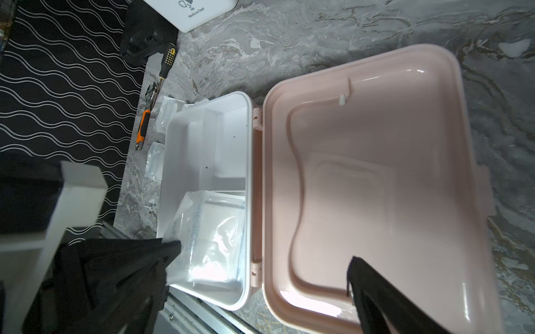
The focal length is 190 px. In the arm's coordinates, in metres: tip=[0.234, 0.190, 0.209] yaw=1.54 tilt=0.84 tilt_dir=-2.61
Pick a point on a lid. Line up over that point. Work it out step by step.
Lid: pixel (376, 184)
Going straight down, the gripper lands at: (315, 241)
Gap right in the image ≈ 0.056 m
Gap up in the image ≈ 0.050 m
Image right, in the arm's axes = (cos(yaw), sin(yaw)) = (cos(1.54), sin(1.54)) = (0.031, 1.000)
Image up, in the arm's axes = (-sin(yaw), cos(yaw)) = (-1.000, 0.031)
Move = gap right × image right + gap up × image up = 0.056 × (0.031, 1.000) + 0.050 × (-1.000, 0.031) = (-0.048, 0.058) m
Target = tip + move = (0.234, 0.190) + (-0.048, 0.058) = (0.186, 0.248) m
Distance to move = √((-0.048)² + 0.058²) = 0.075 m
Lined up before the move (within 0.02 m)? 0.075 ≥ 0.02, so no
